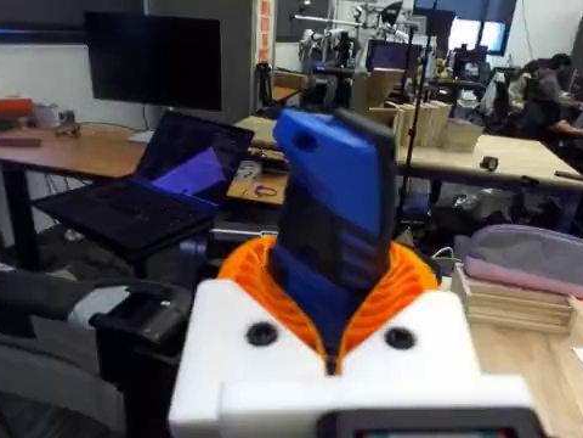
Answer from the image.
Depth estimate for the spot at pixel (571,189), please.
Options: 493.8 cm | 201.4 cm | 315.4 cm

201.4 cm

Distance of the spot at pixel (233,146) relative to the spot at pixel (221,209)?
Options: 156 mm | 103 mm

156 mm

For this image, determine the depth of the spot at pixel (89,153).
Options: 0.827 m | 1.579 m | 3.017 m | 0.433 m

1.579 m

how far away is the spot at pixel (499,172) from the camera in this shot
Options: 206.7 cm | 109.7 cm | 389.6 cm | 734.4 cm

206.7 cm

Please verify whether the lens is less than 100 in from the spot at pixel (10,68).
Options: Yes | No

Yes

